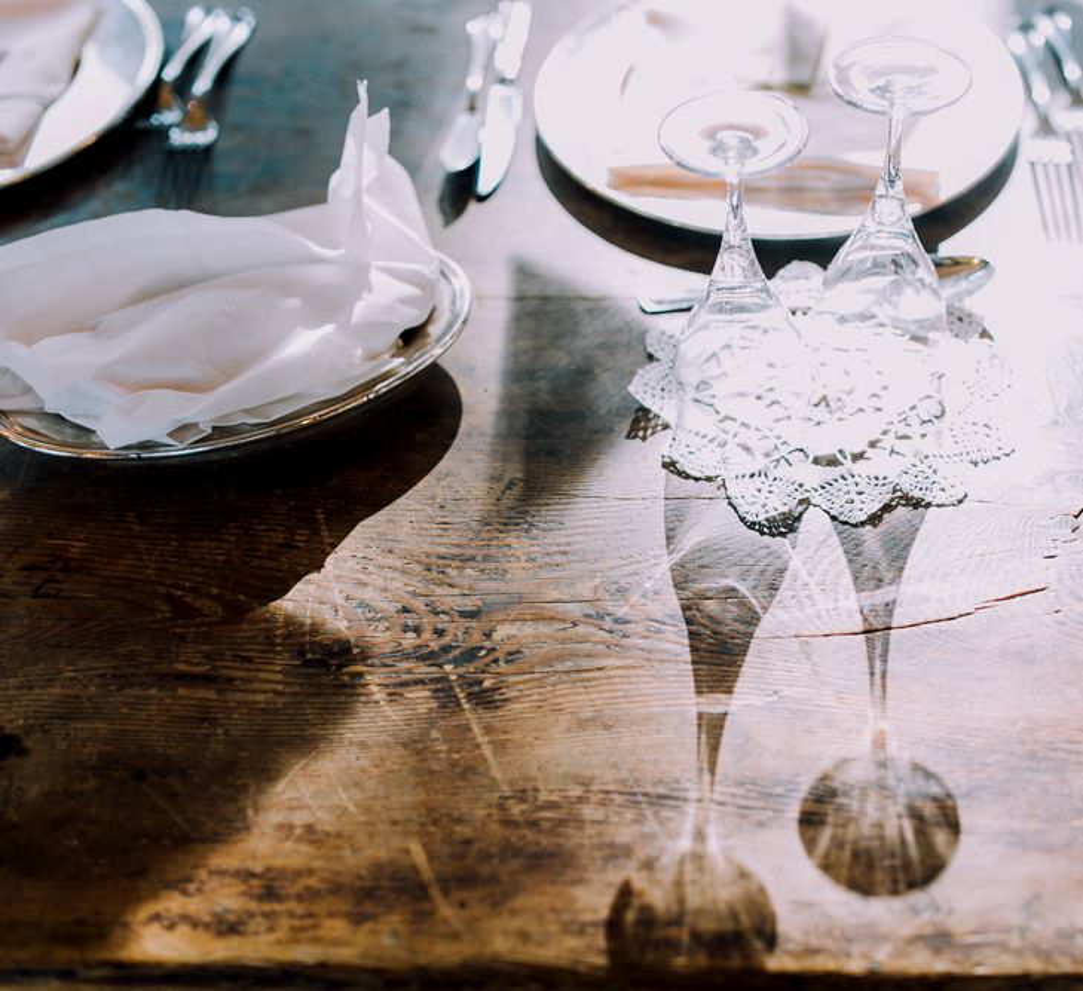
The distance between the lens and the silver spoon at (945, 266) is 98.3 cm.
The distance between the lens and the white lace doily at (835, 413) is 91.8 cm.
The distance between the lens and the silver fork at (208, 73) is 119.7 cm.
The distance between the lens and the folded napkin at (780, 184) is 105.2 cm.
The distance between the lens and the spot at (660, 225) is 104.7 cm.
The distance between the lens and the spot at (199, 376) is 90.9 cm.
